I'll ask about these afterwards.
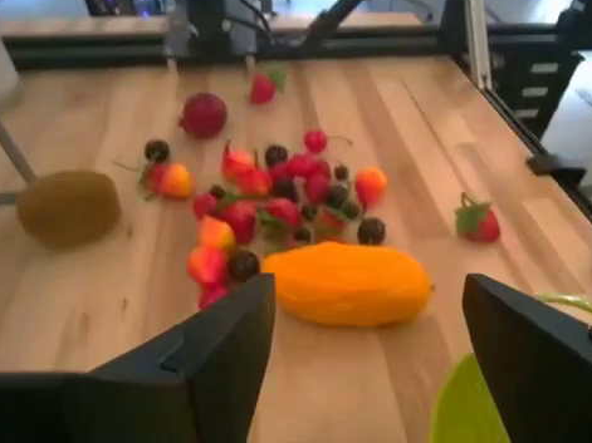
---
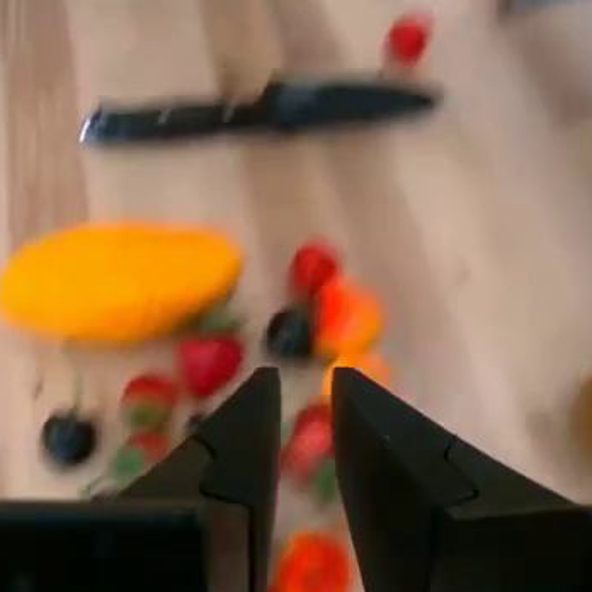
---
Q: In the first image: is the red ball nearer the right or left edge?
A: Left.
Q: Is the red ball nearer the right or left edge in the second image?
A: Right.
